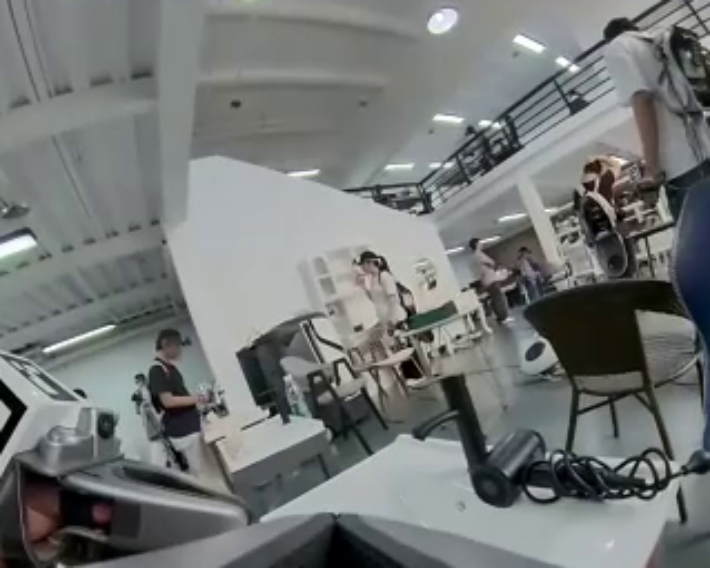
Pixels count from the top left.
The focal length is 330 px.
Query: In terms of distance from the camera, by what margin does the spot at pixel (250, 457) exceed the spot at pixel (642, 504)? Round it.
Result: 0.86 m
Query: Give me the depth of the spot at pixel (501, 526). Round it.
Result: 0.35 m
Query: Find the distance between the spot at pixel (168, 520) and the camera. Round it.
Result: 0.13 m
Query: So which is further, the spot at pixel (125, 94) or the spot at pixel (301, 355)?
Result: the spot at pixel (301, 355)
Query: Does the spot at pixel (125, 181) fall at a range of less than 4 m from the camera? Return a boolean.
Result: true
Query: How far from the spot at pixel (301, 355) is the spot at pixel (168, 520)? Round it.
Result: 2.58 m
